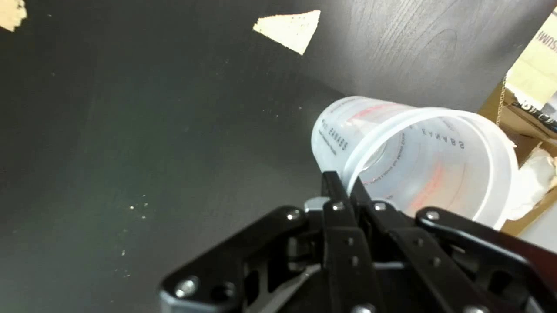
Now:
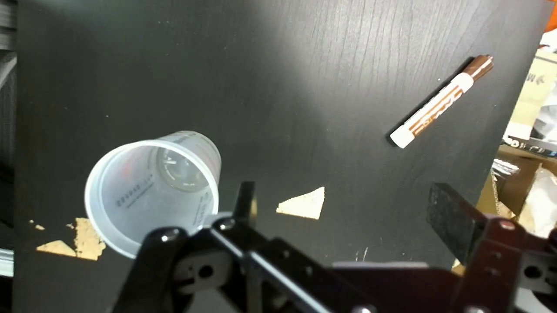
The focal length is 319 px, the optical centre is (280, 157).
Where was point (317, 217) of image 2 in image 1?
[301, 52]
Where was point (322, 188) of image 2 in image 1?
[317, 11]
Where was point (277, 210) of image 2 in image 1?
[255, 27]
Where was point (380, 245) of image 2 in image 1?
hidden
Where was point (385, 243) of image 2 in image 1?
hidden
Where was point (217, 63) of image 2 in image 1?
out of view
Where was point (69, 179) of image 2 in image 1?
out of view
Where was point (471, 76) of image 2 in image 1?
out of view
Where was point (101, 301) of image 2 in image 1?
[12, 92]
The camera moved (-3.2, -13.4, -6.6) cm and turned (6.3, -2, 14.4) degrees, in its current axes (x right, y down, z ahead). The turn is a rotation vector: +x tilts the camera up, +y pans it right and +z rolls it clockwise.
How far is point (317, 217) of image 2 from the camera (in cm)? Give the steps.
Same point in image 1: (301, 52)
Lens distortion: small
Corrected for the turn = (301, 52) rotated by (-6.3, 2, -14.4) degrees = (290, 86)
Disparity in y = 86 - 217 = -131 px
Pixels from centre = 86 - 157 = -71 px
Depth = (focal length * move down - pixels from centre * move ahead) / disparity = (319 * (-13.4) - (-71) * (-6.6)) / (-131) = (-4274.6 - 468.6) / (-131) = -4743.2 / (-131) = 36.2 cm
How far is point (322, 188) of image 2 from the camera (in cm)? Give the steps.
Same point in image 1: (317, 11)
Lens distortion: small
Corrected for the turn = (317, 11) rotated by (-6.3, 2, -14.4) degrees = (295, 45)
Disparity in y = 45 - 188 = -143 px
Pixels from centre = 45 - 157 = -112 px
Depth = (focal length * move down - pixels from centre * move ahead) / disparity = (319 * (-13.4) - (-112) * (-6.6)) / (-143) = (-4274.6 - 739.2) / (-143) = -5013.8 / (-143) = 35.1 cm
